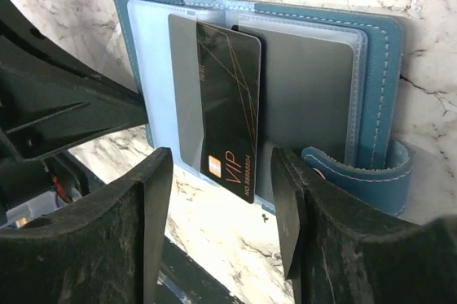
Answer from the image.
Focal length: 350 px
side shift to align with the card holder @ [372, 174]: 4.9 cm right.
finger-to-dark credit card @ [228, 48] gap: 4.4 cm.
